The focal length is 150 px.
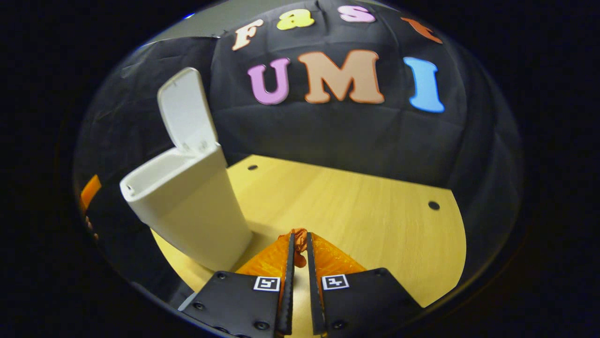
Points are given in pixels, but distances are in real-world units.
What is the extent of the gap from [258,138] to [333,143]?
1.446 ft

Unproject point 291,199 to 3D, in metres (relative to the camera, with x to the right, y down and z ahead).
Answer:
(-0.017, 0.056, 0.498)

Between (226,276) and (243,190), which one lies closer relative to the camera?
(226,276)

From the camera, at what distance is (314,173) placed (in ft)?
2.080

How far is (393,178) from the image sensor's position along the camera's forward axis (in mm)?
604

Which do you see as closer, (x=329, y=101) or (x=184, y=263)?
(x=184, y=263)

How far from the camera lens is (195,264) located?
27.9cm

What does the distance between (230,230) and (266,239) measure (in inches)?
4.95

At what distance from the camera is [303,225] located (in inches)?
15.63

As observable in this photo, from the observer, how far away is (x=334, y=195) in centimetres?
51.0

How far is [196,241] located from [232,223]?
89 millimetres

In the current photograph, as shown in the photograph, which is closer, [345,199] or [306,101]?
[345,199]

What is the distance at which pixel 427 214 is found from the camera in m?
0.377

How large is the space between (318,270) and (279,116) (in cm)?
77.8

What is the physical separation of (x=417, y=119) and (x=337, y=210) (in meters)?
0.508

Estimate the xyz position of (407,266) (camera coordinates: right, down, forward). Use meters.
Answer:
(0.266, 0.226, 0.246)

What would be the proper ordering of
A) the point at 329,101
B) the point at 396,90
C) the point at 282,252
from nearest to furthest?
the point at 282,252 < the point at 396,90 < the point at 329,101

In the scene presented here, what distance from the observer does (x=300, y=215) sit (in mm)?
433

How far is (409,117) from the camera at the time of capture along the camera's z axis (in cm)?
42.5

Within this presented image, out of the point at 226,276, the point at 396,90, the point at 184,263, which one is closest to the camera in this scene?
the point at 226,276

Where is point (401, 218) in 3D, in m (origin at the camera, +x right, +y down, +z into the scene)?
(0.319, 0.122, 0.385)

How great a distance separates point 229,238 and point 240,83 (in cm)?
90.9

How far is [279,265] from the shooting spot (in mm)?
83
